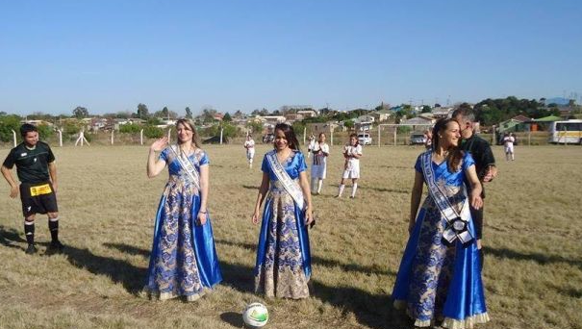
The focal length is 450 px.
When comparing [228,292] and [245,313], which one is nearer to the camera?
[245,313]

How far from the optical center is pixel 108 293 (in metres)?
5.29

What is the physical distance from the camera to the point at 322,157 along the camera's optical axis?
41.0 feet

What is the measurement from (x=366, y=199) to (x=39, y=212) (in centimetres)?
785

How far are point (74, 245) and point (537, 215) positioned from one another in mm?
9336

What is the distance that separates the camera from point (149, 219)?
961cm

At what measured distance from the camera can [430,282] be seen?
163 inches

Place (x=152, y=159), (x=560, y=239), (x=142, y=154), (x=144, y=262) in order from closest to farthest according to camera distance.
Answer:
(x=152, y=159) < (x=144, y=262) < (x=560, y=239) < (x=142, y=154)

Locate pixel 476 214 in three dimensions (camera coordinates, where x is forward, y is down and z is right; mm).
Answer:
(4688, 514, 1924)

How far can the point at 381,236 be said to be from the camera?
26.7 feet

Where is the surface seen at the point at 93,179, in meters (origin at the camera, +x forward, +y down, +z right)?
(16.75, 0.56, -7.39)

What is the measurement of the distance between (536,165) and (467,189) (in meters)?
19.9

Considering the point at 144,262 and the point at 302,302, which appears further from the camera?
the point at 144,262

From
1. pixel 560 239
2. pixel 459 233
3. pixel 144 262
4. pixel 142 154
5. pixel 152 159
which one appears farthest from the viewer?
pixel 142 154

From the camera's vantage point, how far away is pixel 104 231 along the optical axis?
27.9ft

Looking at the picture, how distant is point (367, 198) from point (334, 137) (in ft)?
132

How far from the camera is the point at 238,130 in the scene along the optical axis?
5354 cm

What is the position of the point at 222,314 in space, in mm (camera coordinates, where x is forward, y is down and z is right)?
(4783, 1598, -730)

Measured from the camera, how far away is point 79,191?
1350 centimetres

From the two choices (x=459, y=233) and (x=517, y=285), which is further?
(x=517, y=285)

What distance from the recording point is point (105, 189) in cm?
1402

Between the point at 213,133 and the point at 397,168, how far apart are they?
35799mm

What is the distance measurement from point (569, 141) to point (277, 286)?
48.7 meters
